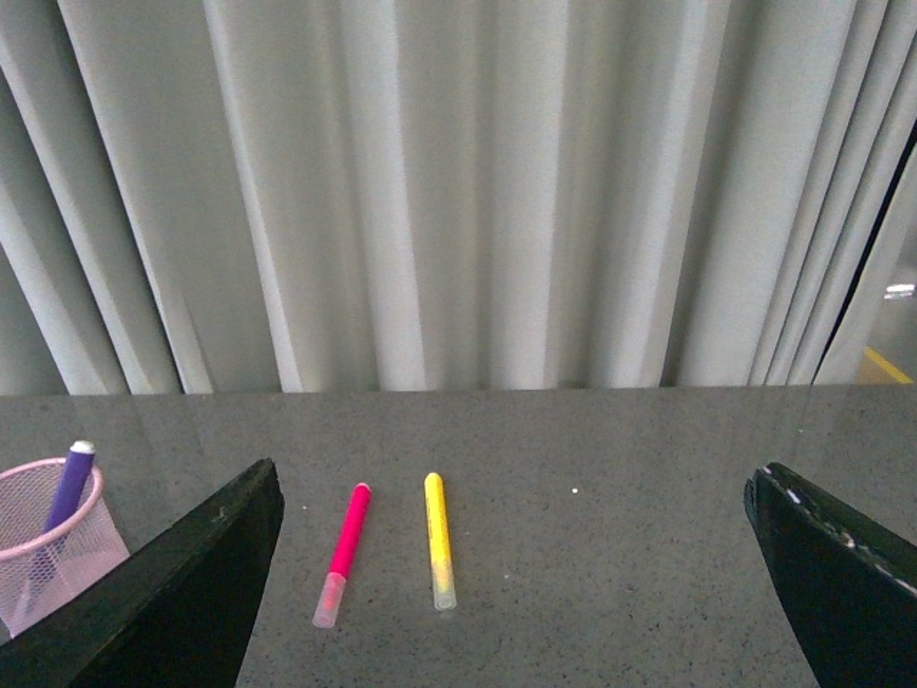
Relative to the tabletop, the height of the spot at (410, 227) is 7.9 inches.
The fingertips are 11.4 inches off the tabletop.
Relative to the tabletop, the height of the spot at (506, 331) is 2.6 inches.
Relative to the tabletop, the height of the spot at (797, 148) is 10.8 inches.
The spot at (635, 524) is 0.0 inches above the tabletop.
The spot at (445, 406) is 0.0 inches above the tabletop.
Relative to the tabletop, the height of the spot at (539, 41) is 14.3 inches.
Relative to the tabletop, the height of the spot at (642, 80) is 12.9 inches.
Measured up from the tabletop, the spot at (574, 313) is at 3.1 inches.
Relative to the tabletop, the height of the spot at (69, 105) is 12.6 inches.
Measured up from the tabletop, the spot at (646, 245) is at 6.9 inches.
